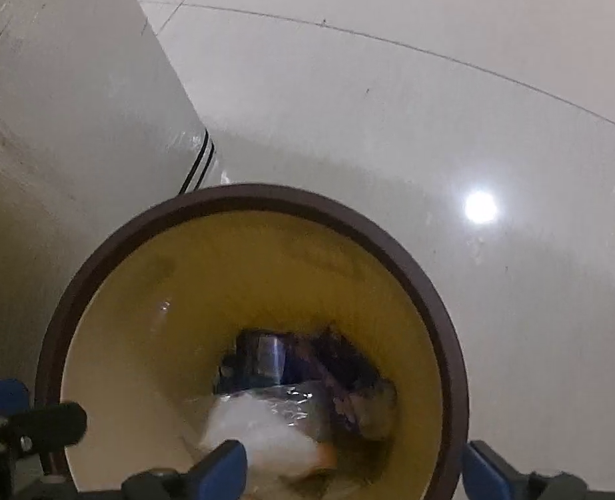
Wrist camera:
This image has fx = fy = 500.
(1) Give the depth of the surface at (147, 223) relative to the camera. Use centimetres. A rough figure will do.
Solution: 29 cm.
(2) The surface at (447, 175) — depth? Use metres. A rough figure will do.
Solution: 0.57 m.
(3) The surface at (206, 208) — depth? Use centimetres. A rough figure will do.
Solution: 29 cm.
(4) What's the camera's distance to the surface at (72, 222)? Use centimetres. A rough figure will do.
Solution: 39 cm.
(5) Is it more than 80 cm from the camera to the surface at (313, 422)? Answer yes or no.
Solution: No.
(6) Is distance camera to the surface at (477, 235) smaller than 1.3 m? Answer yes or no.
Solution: Yes.
